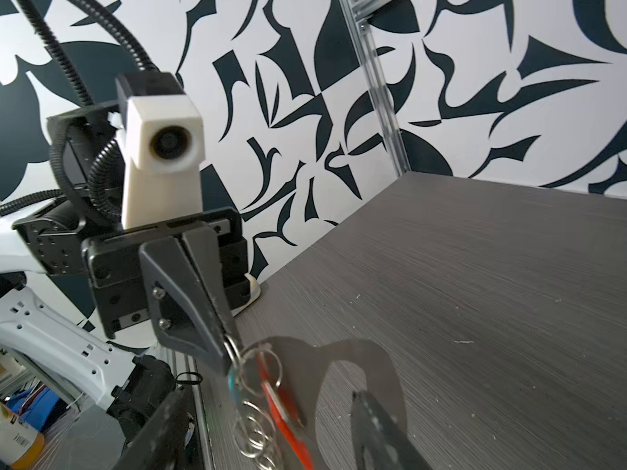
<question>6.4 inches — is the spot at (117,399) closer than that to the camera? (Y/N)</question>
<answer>N</answer>
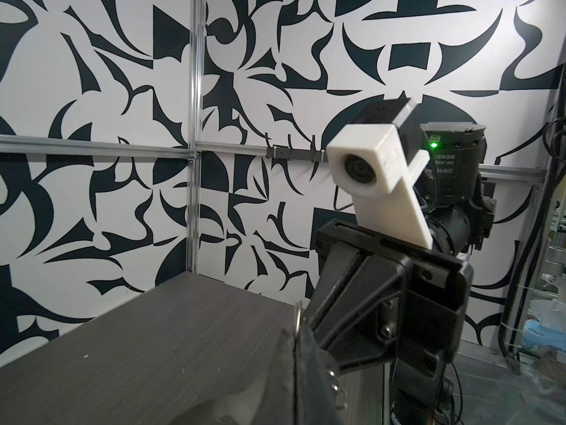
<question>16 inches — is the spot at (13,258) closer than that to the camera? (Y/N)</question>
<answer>N</answer>
